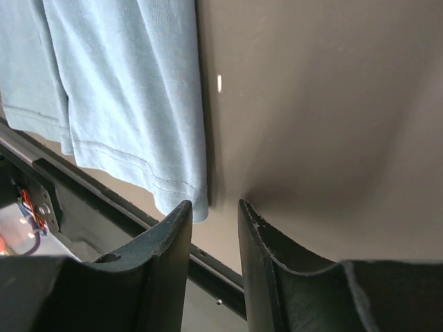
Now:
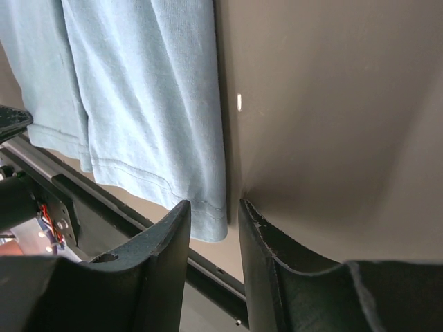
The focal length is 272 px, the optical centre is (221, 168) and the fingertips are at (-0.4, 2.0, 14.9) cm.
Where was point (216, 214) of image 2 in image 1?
[196, 195]
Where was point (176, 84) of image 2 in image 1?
[156, 63]
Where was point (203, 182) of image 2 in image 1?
[184, 163]
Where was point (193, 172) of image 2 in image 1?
[174, 153]
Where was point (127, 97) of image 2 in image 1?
[107, 78]
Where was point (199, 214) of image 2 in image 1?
[180, 195]
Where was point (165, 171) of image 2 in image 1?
[146, 152]
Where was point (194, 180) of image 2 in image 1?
[175, 161]
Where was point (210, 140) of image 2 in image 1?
[190, 121]
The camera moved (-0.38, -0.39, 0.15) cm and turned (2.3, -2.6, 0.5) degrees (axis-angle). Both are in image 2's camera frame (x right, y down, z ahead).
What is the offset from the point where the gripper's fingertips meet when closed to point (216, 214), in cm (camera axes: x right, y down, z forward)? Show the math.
Same point in image 1: (196, 195)
Lens distortion: small
Corrected for the turn = (196, 195) rotated by (-2.3, 2.6, -0.5) degrees = (209, 206)
Disparity in y = 206 - 214 = -8 px, too small to triangulate
Estimated depth ≈ 15.6 cm
Right of the camera = (x - centre x) * depth / focal length = (216 - 221) * 15.6 / 272 = -0.3 cm
Down from the camera = (y - centre y) * depth / focal length = (214 - 168) * 15.6 / 272 = 2.6 cm
From the fingertips = (right, down, depth) - fingertips = (-0.3, 2.6, 15.6) - (-0.4, 2.0, 14.9) = (0.1, 0.6, 0.7) cm
Is that point where the fingertips would close? yes
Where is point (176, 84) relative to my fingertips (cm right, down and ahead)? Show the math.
Same point in image 1: (156, 63)
Lens distortion: small
Corrected for the turn = (156, 63) rotated by (-2.3, 2.6, -0.5) degrees = (169, 77)
Disparity in x = 169 - 176 = -7 px, too small to triangulate
Estimated depth ≈ 14.2 cm
Right of the camera = (x - centre x) * depth / focal length = (176 - 221) * 14.2 / 272 = -2.3 cm
Down from the camera = (y - centre y) * depth / focal length = (84 - 168) * 14.2 / 272 = -4.4 cm
From the fingertips = (right, down, depth) - fingertips = (-2.3, -4.4, 14.2) - (-0.4, 2.0, 14.9) = (-1.9, -6.4, -0.7) cm
Is that point where the fingertips would close? no
